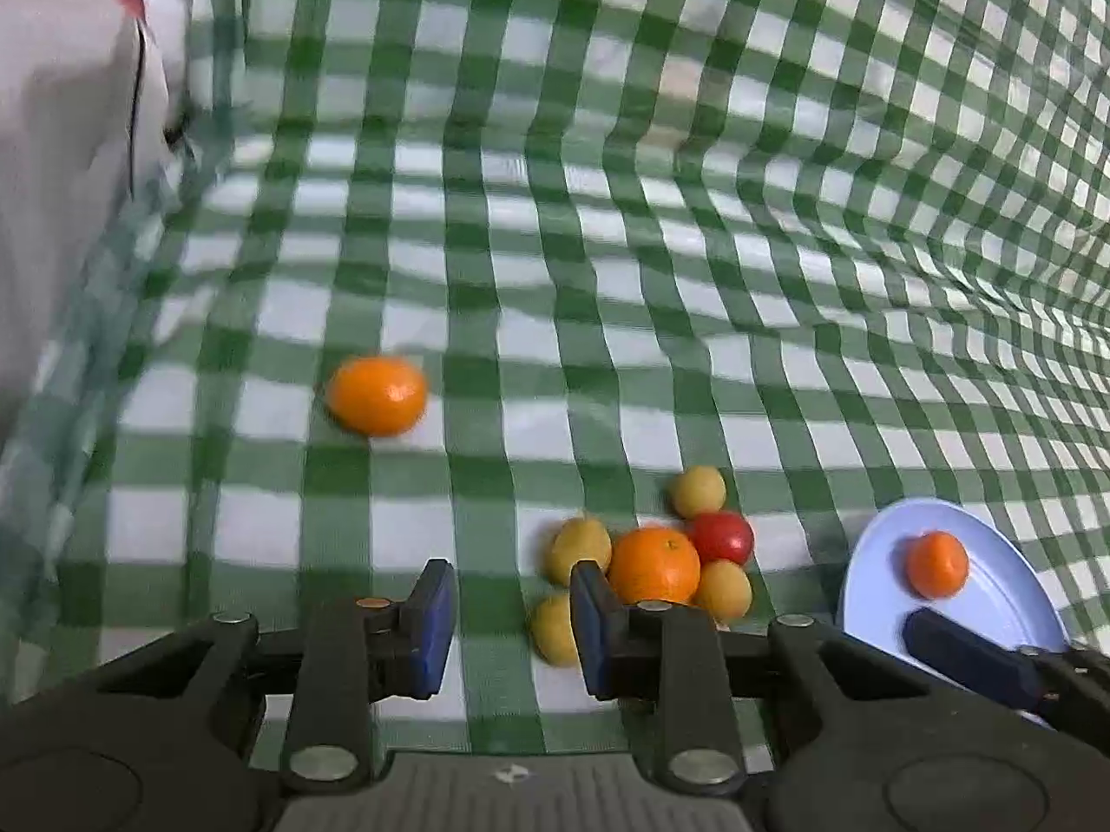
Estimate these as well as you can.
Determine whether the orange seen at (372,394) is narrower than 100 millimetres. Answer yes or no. yes
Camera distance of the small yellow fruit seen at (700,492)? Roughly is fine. It's about 29 centimetres away.
